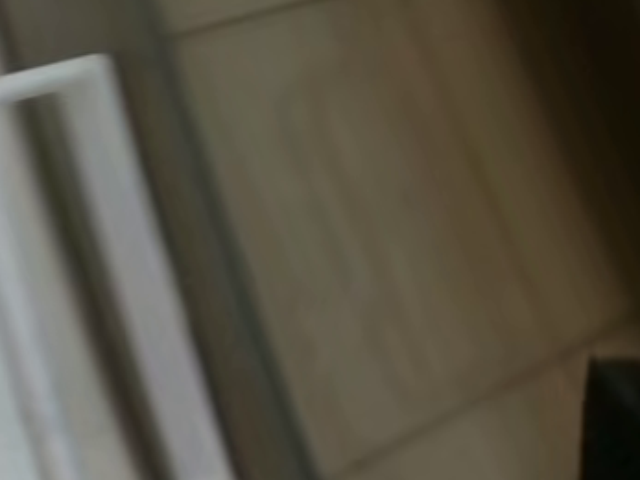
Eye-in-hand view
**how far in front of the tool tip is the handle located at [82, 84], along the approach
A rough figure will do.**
13 centimetres.

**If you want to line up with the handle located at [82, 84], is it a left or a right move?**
Left, as far as I can tell.

